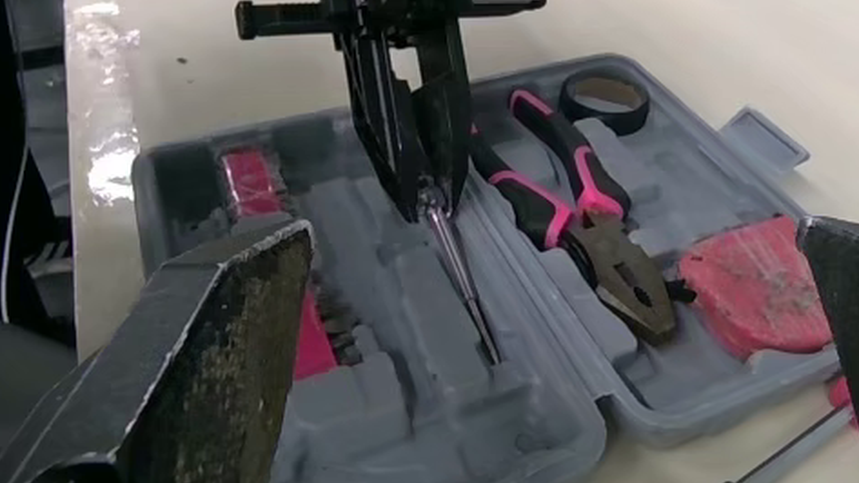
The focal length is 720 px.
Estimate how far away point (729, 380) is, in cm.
24.7
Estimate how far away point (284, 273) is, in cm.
9.0
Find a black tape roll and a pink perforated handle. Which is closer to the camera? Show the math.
Black tape roll: pixel (611, 86), depth ≈ 36.7 cm
Pink perforated handle: pixel (600, 195), depth ≈ 29.2 cm
Compare the depths: 29.2 < 36.7
Closer: pink perforated handle
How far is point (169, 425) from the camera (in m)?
0.060
